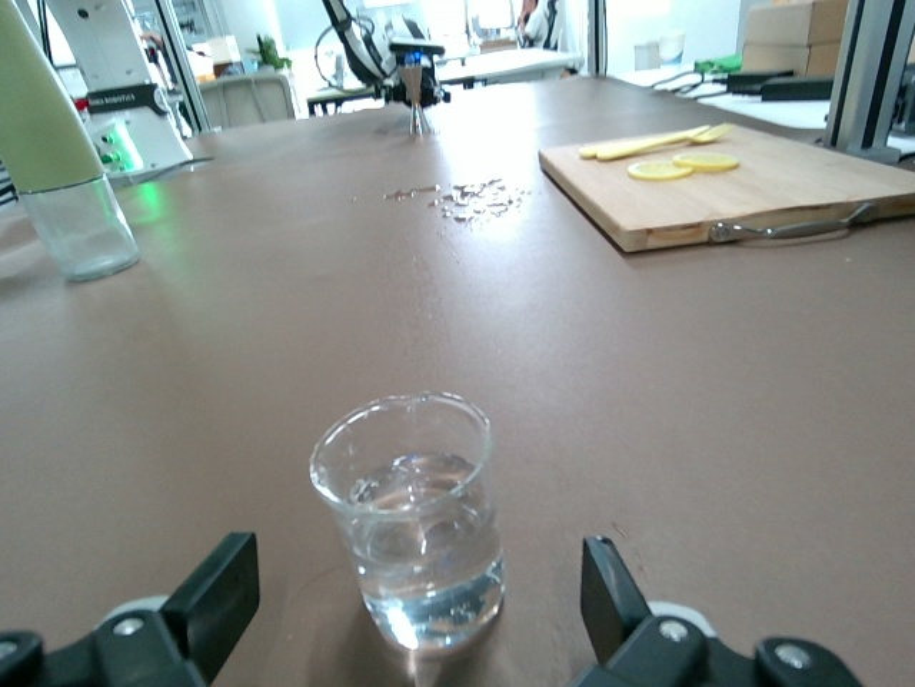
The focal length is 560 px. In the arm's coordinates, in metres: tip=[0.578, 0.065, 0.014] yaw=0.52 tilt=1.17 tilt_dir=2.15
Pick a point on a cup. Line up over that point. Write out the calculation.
Cup: pixel (402, 465)
Spot straight below the gripper: (438, 599)
Offset right in the image ≈ -0.008 m
Offset up in the image ≈ 0.029 m
Image right, in the arm's axes = (cos(yaw), sin(yaw)) = (cos(0.52), sin(0.52)) = (0.868, 0.497)
Image up, in the arm's axes = (-sin(yaw), cos(yaw)) = (-0.497, 0.868)
Move = offset right × image right + offset up × image up = -0.008 × (0.868, 0.497) + 0.029 × (-0.497, 0.868) = (-0.021, 0.021) m
New position = tip + move = (0.578, 0.065) + (-0.021, 0.021) = (0.557, 0.086) m
Distance to move = √((-0.021)² + 0.021²) = 0.030 m
Lined up already (within 0.02 m)? 0.030 ≥ 0.02, so no
